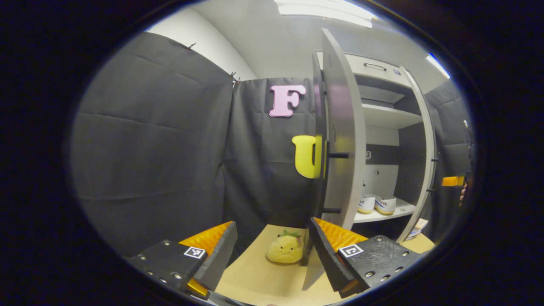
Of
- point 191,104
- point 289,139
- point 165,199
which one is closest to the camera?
point 165,199

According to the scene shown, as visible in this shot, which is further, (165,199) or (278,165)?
(278,165)

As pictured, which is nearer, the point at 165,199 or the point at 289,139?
the point at 165,199

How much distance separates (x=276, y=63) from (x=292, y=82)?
172.4cm

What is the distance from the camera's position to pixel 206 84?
2.837ft

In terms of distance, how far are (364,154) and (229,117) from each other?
46.24 inches

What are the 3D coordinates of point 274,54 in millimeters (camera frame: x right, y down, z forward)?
(57, -2117, 1863)

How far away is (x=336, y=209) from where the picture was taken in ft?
0.66

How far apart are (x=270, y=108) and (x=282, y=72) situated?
6.855 ft

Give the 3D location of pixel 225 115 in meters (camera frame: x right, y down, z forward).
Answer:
(-0.407, -0.391, 1.115)

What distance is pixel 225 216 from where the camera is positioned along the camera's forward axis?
1.03 m

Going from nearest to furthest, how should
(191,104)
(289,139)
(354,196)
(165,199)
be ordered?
(354,196) < (165,199) < (191,104) < (289,139)

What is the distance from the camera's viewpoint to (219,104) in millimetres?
1041

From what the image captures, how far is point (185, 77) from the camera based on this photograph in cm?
64.1

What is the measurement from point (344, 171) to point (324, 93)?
0.37 metres

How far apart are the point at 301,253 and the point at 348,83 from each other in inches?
30.77

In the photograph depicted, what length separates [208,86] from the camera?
2.901 ft

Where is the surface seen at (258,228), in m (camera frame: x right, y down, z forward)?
(-0.117, 0.724, 1.016)

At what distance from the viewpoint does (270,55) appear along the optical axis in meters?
1.91

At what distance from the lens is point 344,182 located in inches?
8.21

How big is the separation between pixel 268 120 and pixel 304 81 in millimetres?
527

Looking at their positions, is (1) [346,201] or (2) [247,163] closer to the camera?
(1) [346,201]

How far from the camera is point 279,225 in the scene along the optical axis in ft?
3.37
